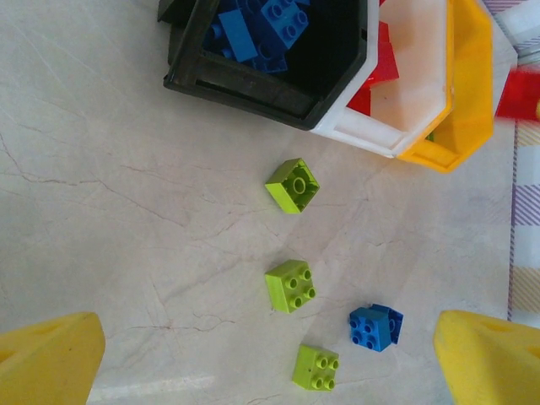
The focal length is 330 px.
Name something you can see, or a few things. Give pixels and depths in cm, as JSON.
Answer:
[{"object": "blue lego", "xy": [371, 327], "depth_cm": 30.9}]

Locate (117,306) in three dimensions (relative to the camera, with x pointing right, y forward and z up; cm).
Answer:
(-8.8, 19.7, -6.2)

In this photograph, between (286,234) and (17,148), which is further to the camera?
(286,234)

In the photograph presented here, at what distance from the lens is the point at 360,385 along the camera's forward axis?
341mm

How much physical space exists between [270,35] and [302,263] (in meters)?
0.171

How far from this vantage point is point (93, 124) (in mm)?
192

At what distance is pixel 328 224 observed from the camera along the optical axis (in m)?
0.315

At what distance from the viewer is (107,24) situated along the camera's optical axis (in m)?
0.197

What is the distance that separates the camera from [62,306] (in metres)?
0.179

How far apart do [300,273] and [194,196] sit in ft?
0.338

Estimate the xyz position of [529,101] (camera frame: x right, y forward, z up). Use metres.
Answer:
(0.155, 0.193, 0.060)

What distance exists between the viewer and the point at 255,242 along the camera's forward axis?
261 millimetres

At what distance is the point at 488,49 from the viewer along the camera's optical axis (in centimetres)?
37.7

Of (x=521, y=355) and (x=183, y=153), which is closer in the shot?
(x=521, y=355)

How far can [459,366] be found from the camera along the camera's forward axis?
8.3 cm

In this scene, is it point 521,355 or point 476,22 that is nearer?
point 521,355

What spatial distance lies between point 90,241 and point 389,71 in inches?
10.34

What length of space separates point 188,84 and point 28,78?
0.272ft
